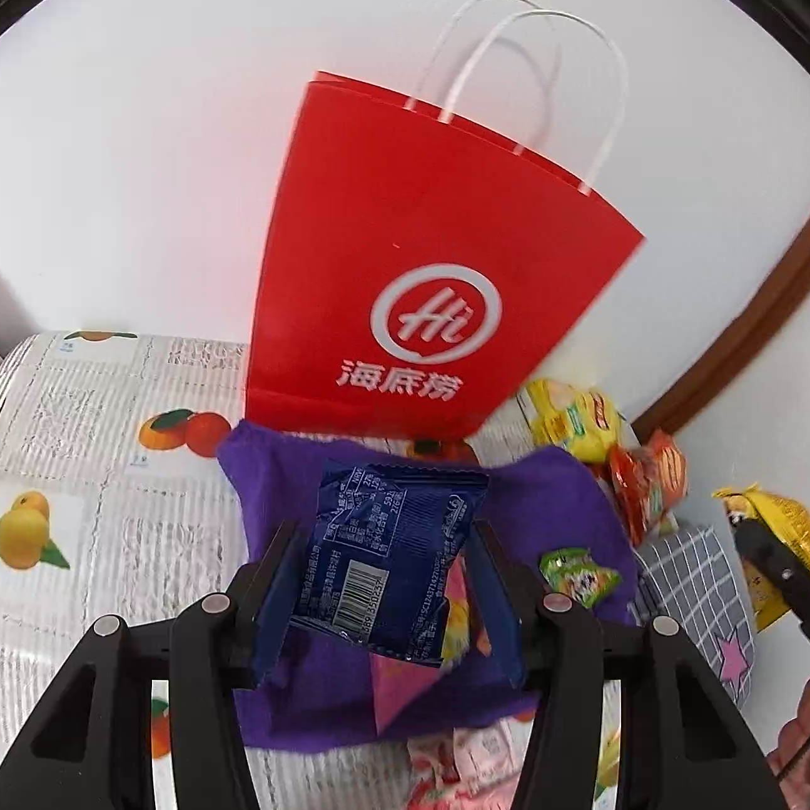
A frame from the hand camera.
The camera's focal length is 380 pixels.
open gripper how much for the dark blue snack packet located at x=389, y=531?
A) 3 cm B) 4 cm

B

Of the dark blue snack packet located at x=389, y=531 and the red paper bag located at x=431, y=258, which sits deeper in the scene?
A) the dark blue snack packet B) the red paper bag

B

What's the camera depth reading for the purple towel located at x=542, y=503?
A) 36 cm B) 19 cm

A

